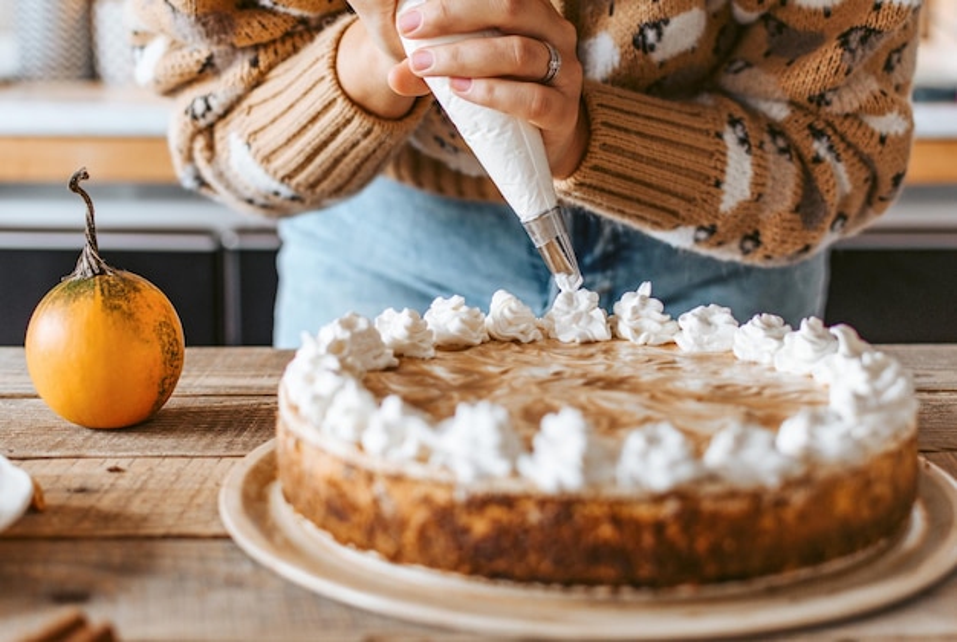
the small orange pumpkin near x=104, y=340 long side: 12.3 centimetres
the small orange pumpkin near x=104, y=340 est. width: 7.4 centimetres
the whipped cream swirl near x=748, y=457 length estimate: 3.6 centimetres
the small orange pumpkin near x=104, y=340 distance to camera: 84.8 centimetres
